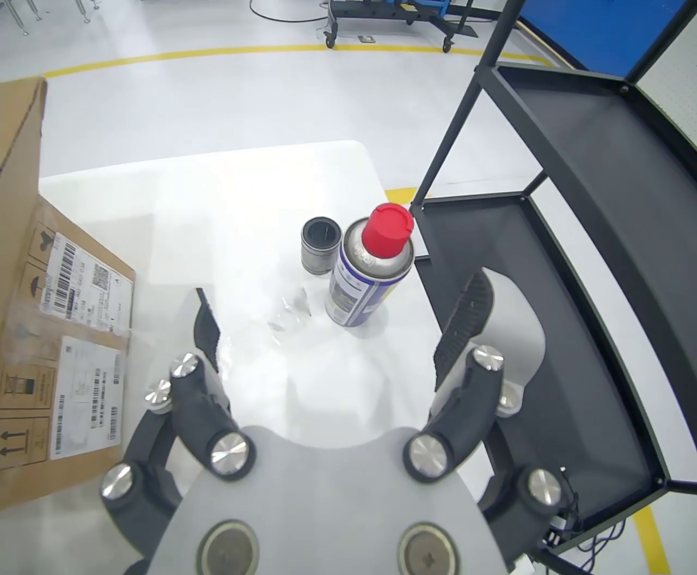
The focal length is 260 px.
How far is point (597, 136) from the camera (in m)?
0.34
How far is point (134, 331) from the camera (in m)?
0.32
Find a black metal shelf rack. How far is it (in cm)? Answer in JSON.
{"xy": [604, 210], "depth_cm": 26.7}
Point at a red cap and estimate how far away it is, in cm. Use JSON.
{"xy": [387, 231], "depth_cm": 18.2}
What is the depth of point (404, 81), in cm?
180.4
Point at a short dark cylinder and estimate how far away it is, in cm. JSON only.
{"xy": [321, 245], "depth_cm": 31.5}
